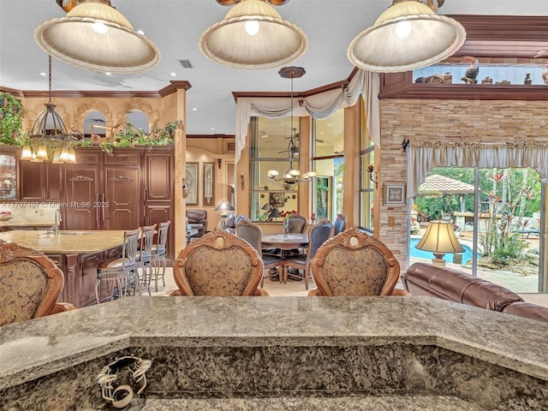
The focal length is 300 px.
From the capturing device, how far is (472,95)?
426 centimetres

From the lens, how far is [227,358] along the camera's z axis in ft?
3.05

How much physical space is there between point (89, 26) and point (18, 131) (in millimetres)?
5968

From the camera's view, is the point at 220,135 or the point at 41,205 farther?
the point at 220,135

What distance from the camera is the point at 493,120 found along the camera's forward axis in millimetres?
4406

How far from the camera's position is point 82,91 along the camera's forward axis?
5914 millimetres

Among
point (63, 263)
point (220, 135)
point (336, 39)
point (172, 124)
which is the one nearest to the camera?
point (63, 263)

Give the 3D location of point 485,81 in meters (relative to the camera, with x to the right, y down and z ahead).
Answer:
(3.08, -1.81, 4.31)

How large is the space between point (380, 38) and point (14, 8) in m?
4.26

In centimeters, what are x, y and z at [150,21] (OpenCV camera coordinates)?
(-151, -224, 361)

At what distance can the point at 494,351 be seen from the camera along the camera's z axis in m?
0.84

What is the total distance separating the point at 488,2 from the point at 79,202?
7.11 meters

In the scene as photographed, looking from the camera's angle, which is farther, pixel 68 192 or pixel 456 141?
pixel 68 192

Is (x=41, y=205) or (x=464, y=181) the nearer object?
(x=464, y=181)

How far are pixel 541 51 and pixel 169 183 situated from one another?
6.32m

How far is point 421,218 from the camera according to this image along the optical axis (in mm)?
4535

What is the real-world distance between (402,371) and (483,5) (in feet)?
13.8

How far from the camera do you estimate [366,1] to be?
126 inches

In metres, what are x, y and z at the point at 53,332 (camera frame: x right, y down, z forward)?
(-0.71, 0.41, 0.95)

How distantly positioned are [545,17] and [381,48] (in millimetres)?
3887

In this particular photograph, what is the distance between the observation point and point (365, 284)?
6.16 ft

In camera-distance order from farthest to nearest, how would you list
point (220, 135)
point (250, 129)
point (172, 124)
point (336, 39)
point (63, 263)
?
point (220, 135)
point (250, 129)
point (172, 124)
point (336, 39)
point (63, 263)

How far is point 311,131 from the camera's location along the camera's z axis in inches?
263
